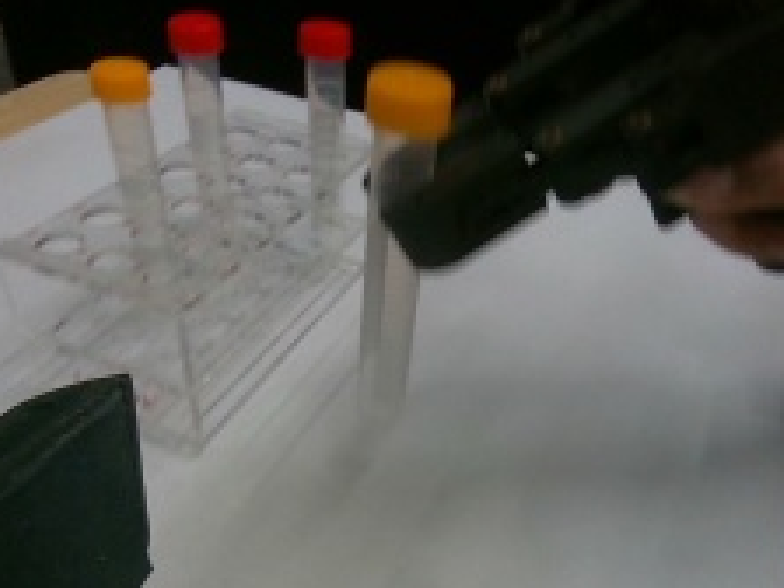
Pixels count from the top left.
Depth reading at the orange cap seen at <407, 89>, in inches? Format: JSON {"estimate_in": 7.1}
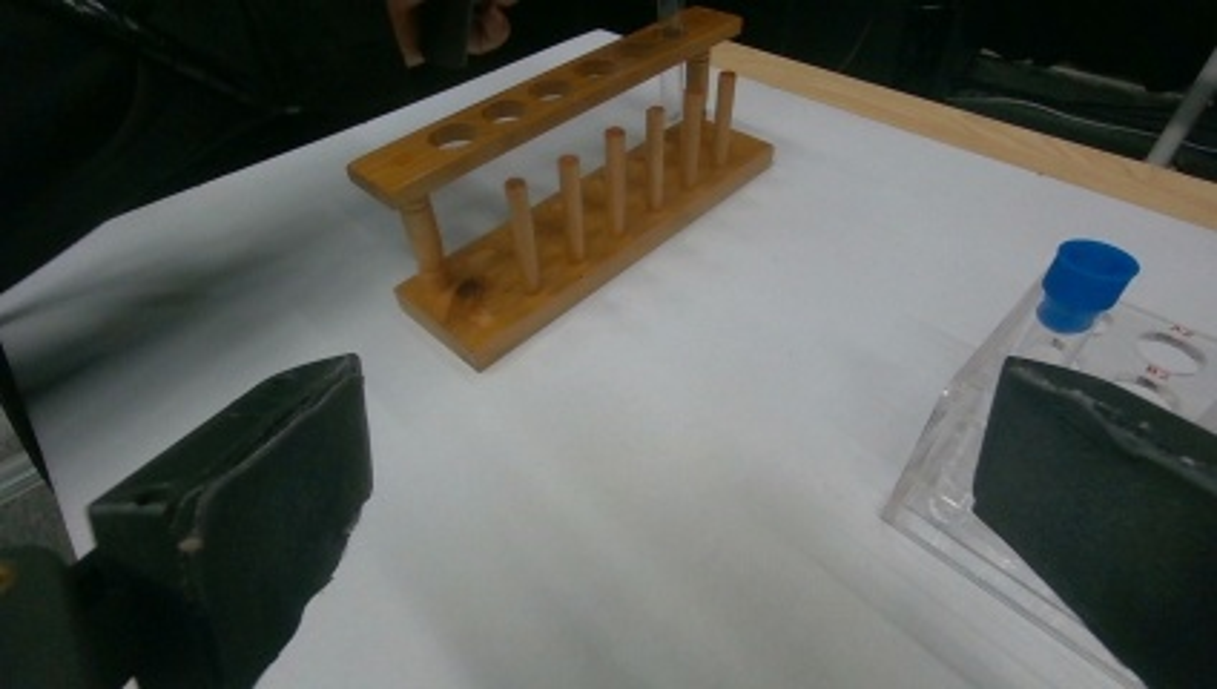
Depth reading at the blue cap seen at <1092, 271>, in inches? Format: JSON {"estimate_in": 5.6}
